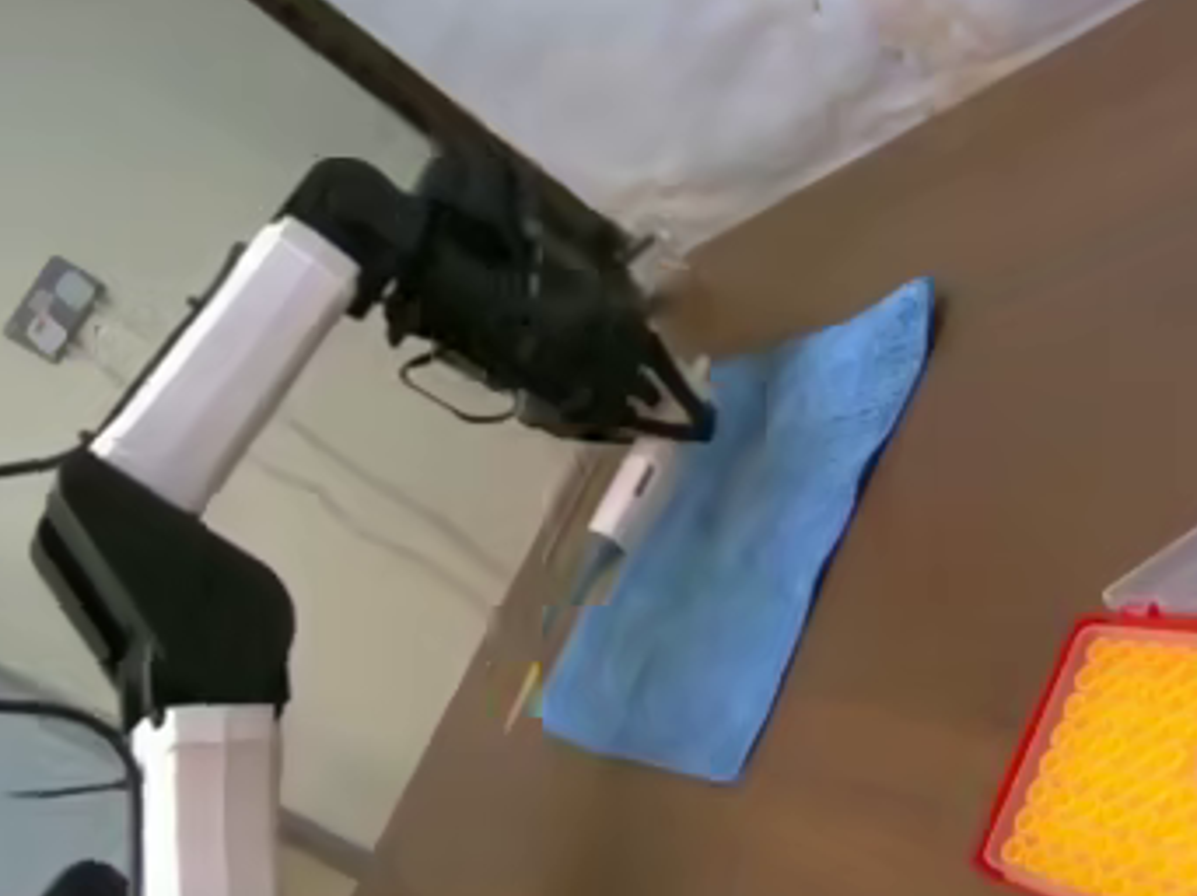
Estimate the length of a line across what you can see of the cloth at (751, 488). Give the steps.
Physical size: about 30.5 cm
Opposite edges: (632, 758), (822, 330)
Apparent size = sqrt((822 - 632)^2 + (758 - 330)^2) = 468 px
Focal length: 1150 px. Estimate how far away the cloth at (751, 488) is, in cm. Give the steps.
Distance = focal length * physical size / apparent size = 1150 * 30.5 / 468 = 74.9 cm
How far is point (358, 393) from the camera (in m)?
1.920
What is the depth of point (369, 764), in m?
1.880
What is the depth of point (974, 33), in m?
0.694
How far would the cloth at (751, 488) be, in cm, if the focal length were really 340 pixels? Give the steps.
Distance = focal length * physical size / apparent size = 340 * 30.5 / 468 = 22.2 cm
